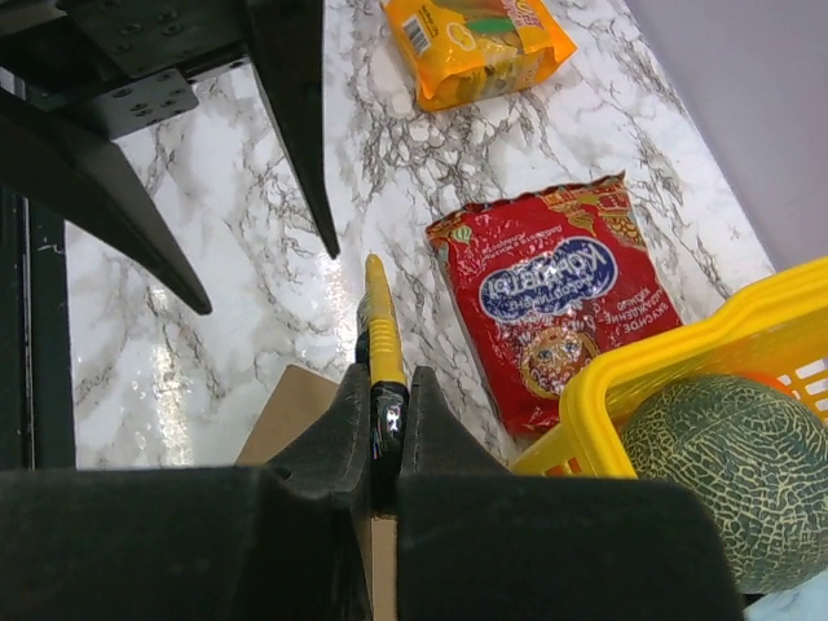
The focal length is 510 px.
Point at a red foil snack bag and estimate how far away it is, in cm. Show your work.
Position in the image: (550, 272)
Edge pixels: (469, 333), (650, 260)
Size in the image = √((650 − 469)² + (333 − 260)²) = 195 px
Physical size ≈ 18.0 cm
Distance from the camera = focal length × physical size / size in the image = 510 × 18.0 / 195 = 47.1 cm
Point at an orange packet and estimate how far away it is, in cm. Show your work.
Position in the image: (470, 51)
Edge pixels: (405, 57), (554, 21)
Size in the image = √((554 − 405)² + (57 − 21)²) = 153 px
Physical size ≈ 17.3 cm
Distance from the camera = focal length × physical size / size in the image = 510 × 17.3 / 153 = 57.7 cm
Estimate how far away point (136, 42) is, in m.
0.140
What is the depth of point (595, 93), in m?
0.619
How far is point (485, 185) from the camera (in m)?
0.546
